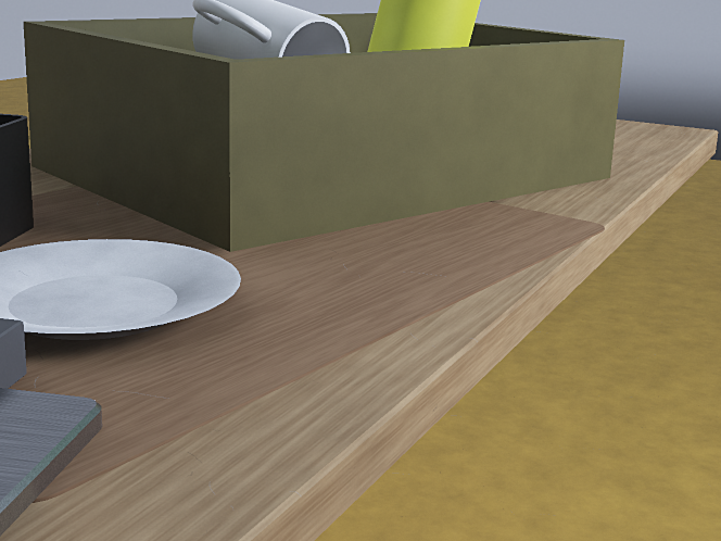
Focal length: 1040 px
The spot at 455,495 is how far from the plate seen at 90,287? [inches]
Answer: 52.4 in
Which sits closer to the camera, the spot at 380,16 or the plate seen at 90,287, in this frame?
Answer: the plate seen at 90,287
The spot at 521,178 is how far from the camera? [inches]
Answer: 33.1 in
